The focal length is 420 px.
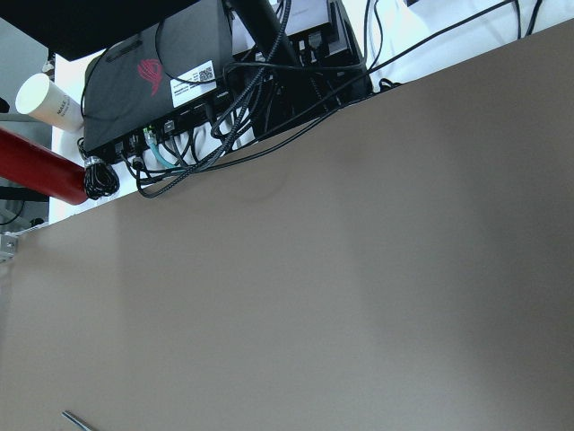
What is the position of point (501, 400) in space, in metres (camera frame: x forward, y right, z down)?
(0.335, 0.172, 0.147)

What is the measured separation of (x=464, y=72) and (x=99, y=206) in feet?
1.562

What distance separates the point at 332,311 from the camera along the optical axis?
0.406 metres

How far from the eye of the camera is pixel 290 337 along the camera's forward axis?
0.415 metres

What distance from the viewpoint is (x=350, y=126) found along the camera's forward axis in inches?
17.91

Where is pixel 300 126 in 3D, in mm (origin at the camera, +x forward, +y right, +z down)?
(481, 15, -106)

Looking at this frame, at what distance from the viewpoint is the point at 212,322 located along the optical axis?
0.452m

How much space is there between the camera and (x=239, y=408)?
413 mm

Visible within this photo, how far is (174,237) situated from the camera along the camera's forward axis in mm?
503

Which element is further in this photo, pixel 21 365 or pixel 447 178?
pixel 21 365

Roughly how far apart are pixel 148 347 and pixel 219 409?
0.113m

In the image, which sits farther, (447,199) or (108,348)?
(108,348)

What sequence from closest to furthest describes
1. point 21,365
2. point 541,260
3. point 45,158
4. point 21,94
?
point 541,260 → point 21,365 → point 45,158 → point 21,94

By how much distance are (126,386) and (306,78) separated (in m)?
0.413

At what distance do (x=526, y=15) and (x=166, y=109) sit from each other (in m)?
0.476

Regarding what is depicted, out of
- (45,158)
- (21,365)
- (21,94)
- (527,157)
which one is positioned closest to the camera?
(527,157)

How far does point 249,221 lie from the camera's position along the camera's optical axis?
46.9cm

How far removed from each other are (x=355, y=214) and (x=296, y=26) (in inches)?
10.55

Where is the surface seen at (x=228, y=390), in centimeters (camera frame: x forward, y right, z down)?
(42.3, -6.0, 17.4)

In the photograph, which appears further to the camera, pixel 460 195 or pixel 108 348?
pixel 108 348

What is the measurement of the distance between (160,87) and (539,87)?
18.95 inches

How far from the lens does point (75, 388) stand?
19.50 inches

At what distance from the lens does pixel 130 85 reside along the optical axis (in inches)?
25.26
